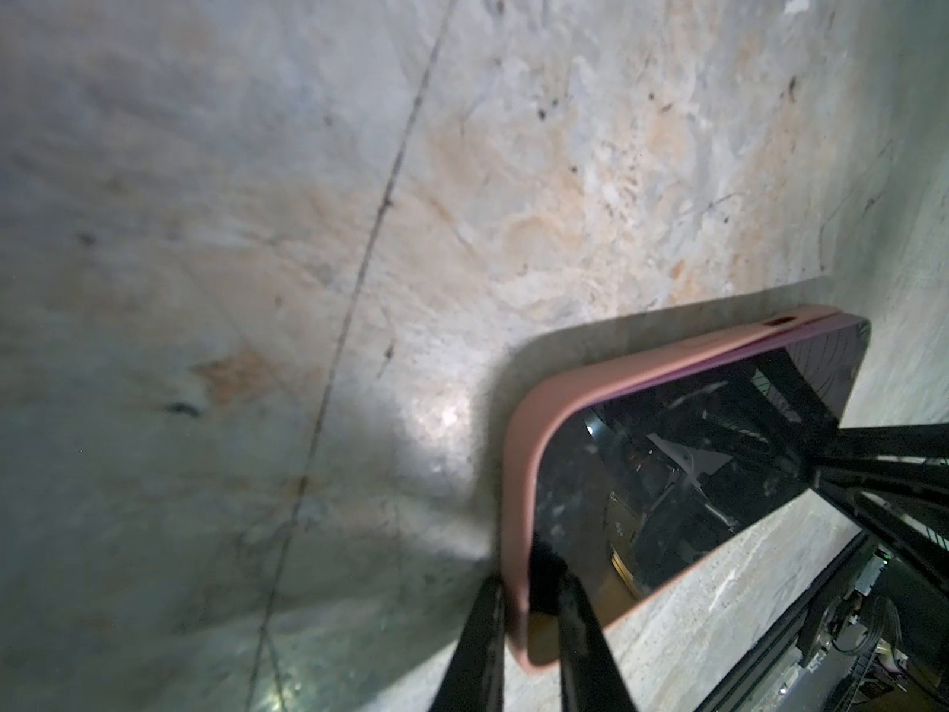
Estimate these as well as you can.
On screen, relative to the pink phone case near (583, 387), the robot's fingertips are lower.
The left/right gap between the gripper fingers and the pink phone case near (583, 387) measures 1.1 cm right.
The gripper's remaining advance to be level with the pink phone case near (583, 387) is 0.7 cm.
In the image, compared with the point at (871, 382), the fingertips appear lower.
